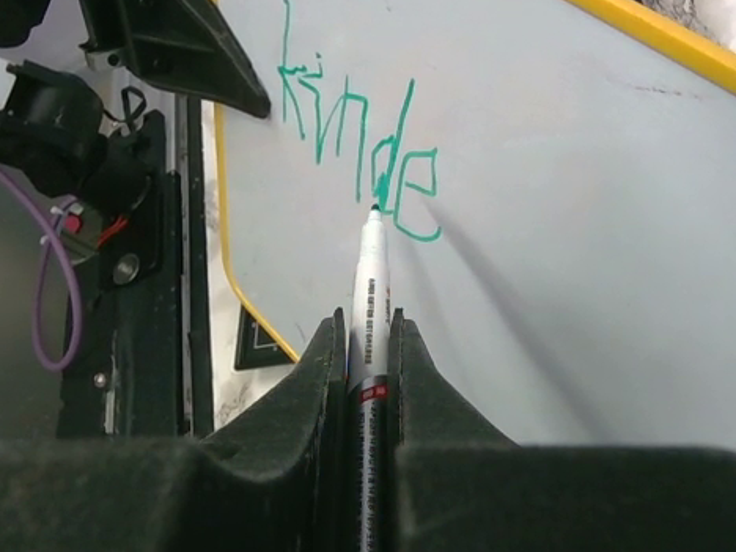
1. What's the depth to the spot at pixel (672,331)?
About 6.8 in
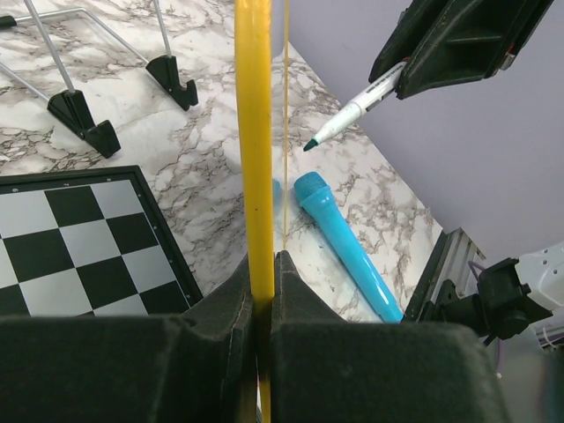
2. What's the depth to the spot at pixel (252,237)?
About 3.2 in
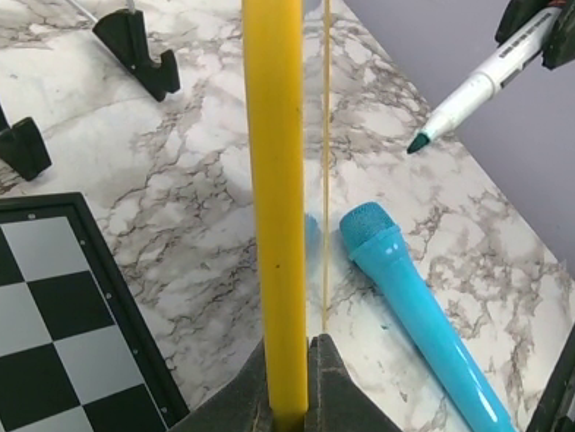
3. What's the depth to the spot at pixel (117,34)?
About 17.9 in
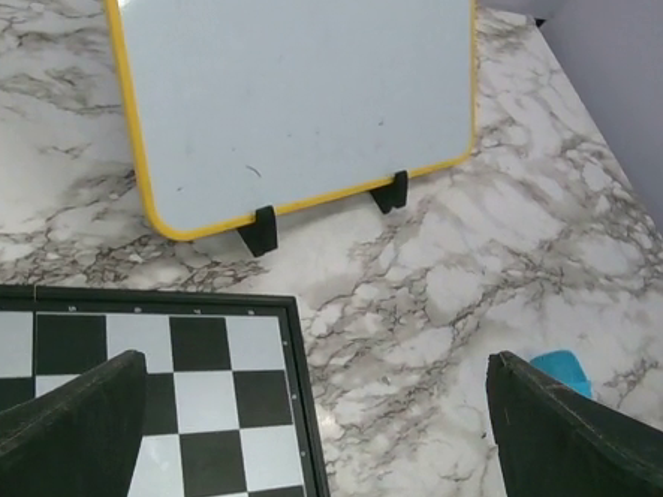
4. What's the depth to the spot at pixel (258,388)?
About 13.9 in
